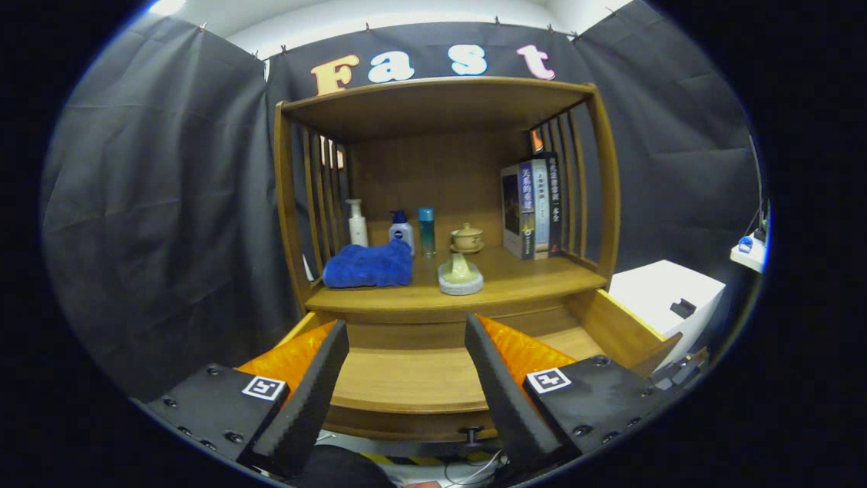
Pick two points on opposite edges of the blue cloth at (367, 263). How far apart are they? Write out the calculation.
True size ≈ 15.9 cm
Edge pixels: (325, 265), (412, 262)
Size in the image = √((412 − 325)² + (265 − 262)²) = 87 px
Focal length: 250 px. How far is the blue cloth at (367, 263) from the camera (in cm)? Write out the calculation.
Distance = focal length × true size ÷ size in the image = 250 × 15.9 ÷ 87 = 45.7 cm
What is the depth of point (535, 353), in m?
0.091
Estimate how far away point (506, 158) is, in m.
0.652
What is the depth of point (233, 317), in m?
0.786
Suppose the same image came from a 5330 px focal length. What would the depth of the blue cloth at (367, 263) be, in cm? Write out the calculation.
Distance = focal length × true size ÷ size in the image = 5330 × 15.9 ÷ 87 = 974.1 cm
